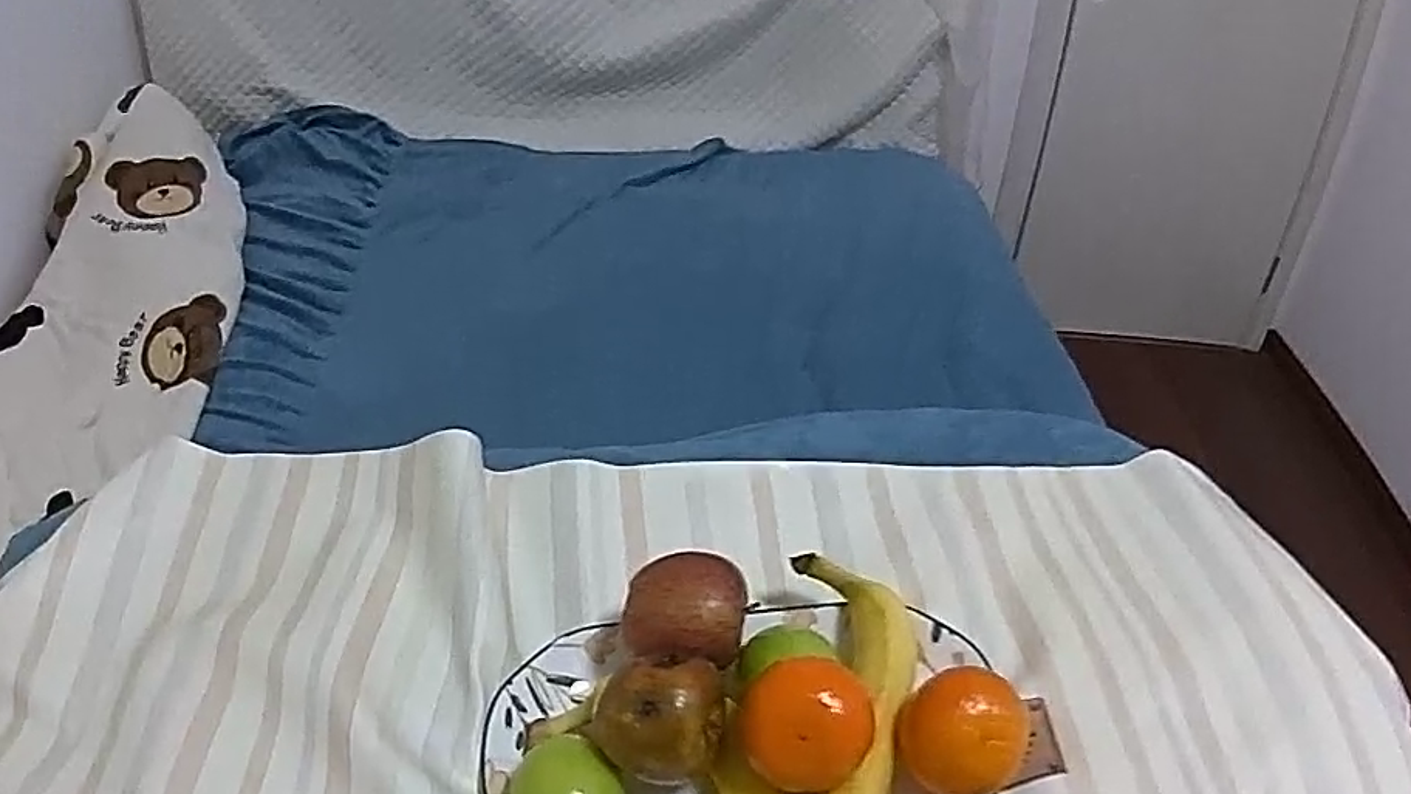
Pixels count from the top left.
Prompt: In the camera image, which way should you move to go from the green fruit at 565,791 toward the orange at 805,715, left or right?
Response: Right

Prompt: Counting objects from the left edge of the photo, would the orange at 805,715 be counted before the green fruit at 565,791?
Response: No

